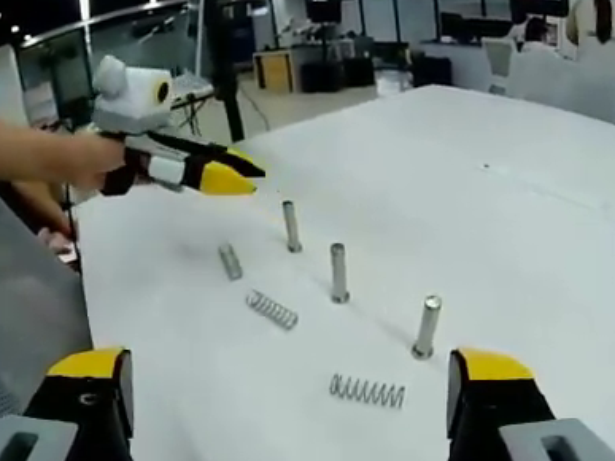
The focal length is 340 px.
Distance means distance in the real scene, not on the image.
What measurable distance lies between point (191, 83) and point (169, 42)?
17.307ft

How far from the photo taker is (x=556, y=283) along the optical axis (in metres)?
0.262

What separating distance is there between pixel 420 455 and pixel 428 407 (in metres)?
0.037

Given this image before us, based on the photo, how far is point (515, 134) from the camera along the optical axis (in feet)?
2.016

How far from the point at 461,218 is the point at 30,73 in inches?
243.93

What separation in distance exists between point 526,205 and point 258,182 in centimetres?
41.2

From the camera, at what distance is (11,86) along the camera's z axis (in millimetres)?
3381

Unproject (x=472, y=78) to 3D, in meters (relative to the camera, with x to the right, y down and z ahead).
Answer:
(2.254, -1.965, 3.773)

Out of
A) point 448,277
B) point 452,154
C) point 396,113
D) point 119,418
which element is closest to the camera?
point 119,418

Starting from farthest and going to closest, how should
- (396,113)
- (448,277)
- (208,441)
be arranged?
(396,113), (448,277), (208,441)

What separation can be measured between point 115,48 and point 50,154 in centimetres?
569.5

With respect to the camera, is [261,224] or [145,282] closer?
[145,282]

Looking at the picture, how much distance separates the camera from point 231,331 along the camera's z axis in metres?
0.277

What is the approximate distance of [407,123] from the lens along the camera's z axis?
0.732 meters

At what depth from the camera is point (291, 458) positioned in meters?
0.177

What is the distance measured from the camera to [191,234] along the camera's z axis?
421mm

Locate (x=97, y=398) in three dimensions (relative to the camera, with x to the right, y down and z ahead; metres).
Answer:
(-0.075, 0.064, 0.095)

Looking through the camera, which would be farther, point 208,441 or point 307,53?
point 307,53

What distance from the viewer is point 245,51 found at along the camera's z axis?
5074 mm

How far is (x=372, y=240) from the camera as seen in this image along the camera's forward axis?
0.369 meters

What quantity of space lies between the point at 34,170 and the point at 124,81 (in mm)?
130

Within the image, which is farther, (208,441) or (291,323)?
(291,323)

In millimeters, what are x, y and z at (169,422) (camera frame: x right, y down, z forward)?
(-96, 142, 201)
